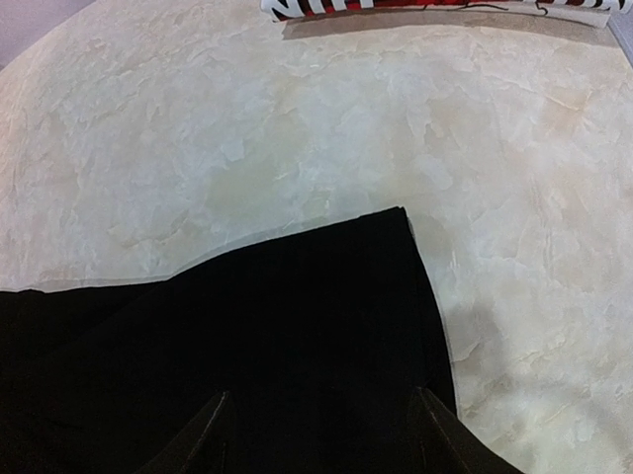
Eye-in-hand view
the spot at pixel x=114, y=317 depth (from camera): 207 mm
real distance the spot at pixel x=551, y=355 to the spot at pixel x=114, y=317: 283 mm
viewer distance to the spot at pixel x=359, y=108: 200 mm
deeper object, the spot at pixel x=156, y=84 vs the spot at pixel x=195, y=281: the spot at pixel x=156, y=84
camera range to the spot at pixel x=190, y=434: 67 mm
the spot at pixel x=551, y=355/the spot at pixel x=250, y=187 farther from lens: the spot at pixel x=250, y=187
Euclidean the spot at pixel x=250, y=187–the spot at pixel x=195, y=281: 69 mm
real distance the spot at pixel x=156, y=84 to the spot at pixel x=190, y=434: 269 mm
